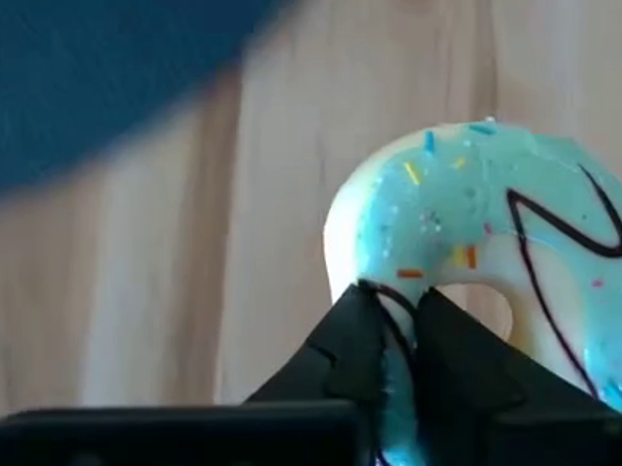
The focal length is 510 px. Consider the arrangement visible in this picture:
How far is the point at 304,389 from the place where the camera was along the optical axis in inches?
2.49

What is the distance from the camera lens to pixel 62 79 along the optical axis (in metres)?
0.192

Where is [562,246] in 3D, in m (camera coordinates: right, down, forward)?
(0.052, 0.003, 0.101)

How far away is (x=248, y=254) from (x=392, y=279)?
9.6cm

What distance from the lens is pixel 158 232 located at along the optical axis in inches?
7.33

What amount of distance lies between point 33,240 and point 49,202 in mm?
14

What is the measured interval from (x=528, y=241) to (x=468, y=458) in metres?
0.056

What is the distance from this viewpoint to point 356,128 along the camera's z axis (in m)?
0.192

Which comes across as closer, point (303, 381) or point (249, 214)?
point (303, 381)

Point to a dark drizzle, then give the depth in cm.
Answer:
(526, 255), 10.2 cm

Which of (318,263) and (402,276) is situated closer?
(402,276)

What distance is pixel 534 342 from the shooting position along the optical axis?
10.4 cm

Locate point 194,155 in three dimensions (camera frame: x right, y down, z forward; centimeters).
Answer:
(-4.2, -2.9, 19.0)

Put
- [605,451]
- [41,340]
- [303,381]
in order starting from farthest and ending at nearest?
[41,340] → [303,381] → [605,451]

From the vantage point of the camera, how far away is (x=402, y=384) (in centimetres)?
8.8

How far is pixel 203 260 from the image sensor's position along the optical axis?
0.185 m

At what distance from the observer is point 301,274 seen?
18.5 cm

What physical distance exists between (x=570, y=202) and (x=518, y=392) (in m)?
0.057
